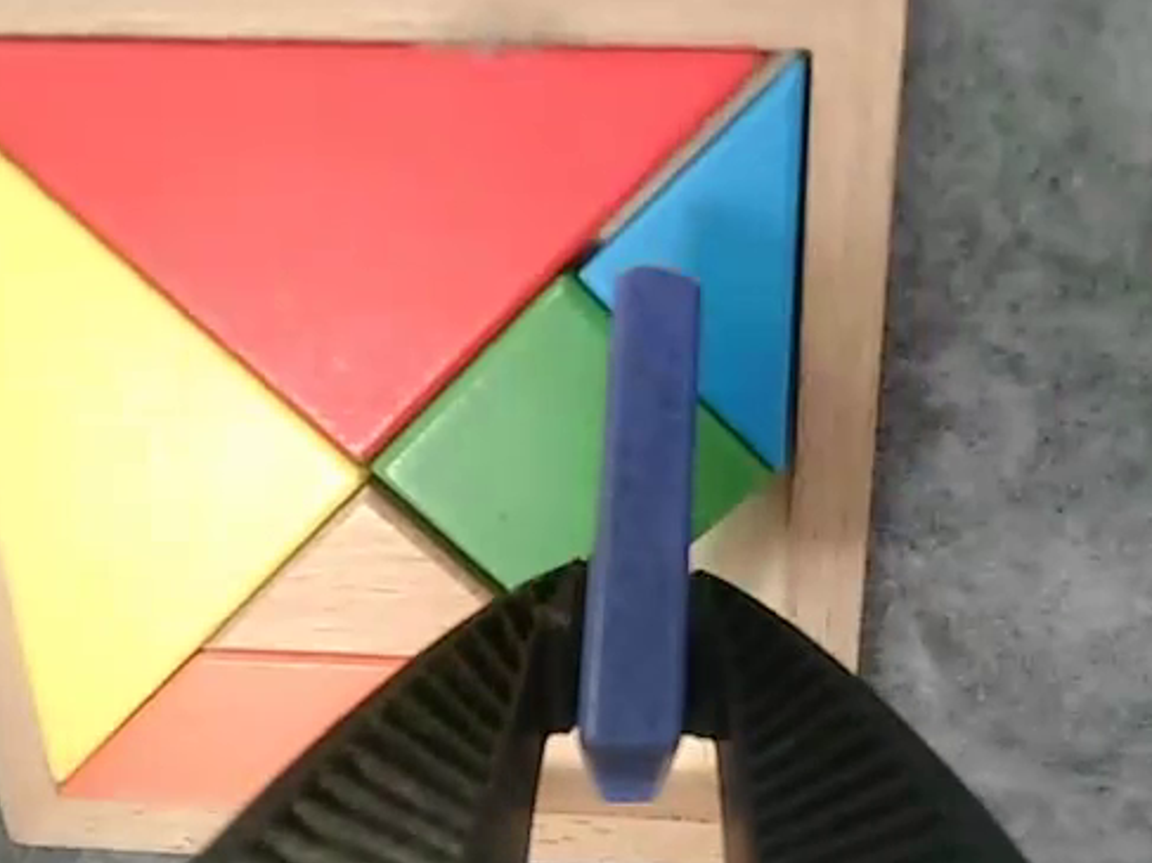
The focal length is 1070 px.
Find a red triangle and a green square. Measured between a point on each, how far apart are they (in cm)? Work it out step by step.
Red triangle: pixel (377, 171), depth ≈ 12.2 cm
Green square: pixel (519, 455), depth ≈ 13.3 cm
Offset in the image plane ≈ 3.6 cm
Depth offset = 13.3 − 12.2 = 1.1 cm
Straight-line distance = √(offset in the image plane² + depth offset²) = √(3.6² + 1.1²) = 3.8 cm
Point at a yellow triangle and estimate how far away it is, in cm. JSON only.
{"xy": [117, 476], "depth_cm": 13.7}
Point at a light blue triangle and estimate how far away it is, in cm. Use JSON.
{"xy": [741, 263], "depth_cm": 12.5}
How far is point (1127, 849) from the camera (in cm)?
16.3
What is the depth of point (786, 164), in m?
0.121
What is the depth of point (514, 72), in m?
0.118
